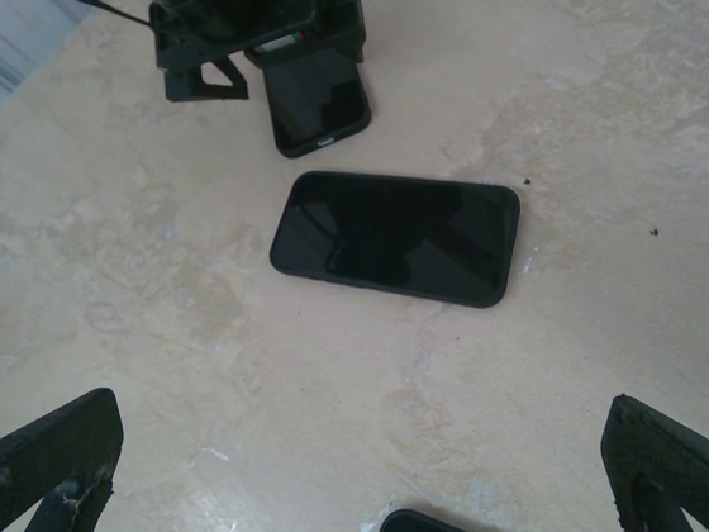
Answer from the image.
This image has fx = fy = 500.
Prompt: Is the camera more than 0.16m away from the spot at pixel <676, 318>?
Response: yep

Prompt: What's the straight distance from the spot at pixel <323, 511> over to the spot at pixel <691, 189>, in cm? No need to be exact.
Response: 26

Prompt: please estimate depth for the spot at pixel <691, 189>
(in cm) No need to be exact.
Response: 26

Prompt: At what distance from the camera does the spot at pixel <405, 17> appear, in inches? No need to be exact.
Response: 15

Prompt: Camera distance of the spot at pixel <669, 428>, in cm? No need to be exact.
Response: 8

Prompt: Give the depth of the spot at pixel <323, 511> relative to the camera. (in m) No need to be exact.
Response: 0.26

